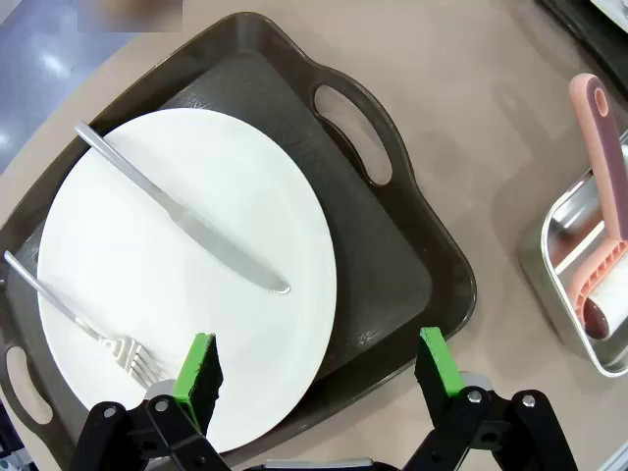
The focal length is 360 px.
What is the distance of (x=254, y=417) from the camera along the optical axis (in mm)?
214

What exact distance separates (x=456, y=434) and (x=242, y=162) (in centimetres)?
20.7

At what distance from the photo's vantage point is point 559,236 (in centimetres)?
22.1

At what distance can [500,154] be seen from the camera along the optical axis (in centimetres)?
23.4

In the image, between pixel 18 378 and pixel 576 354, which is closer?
pixel 576 354

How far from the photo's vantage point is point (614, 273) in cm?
17.6

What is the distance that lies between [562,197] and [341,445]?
0.22 m

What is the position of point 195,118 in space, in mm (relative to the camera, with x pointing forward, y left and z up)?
(240, 85, 90)

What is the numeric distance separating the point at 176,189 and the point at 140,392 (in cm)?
15.7

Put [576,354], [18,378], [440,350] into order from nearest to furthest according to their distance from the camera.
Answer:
[440,350], [576,354], [18,378]

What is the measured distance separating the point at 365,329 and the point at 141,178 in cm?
19.1

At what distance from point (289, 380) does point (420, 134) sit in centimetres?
19.2

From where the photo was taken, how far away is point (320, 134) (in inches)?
9.90

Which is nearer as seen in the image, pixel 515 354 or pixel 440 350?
pixel 440 350

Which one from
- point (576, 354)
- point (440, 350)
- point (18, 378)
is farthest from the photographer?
point (18, 378)

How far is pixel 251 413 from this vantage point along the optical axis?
21.6 centimetres

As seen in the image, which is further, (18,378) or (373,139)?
(18,378)

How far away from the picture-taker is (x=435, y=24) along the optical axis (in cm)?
25.1

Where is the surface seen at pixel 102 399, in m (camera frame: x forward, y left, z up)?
(0.232, 0.169, -0.128)

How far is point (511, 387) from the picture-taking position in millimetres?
215

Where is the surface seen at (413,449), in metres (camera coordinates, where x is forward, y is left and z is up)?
(0.217, -0.072, -0.149)

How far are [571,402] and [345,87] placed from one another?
295mm

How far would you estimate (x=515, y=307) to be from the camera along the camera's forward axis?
22.2 cm
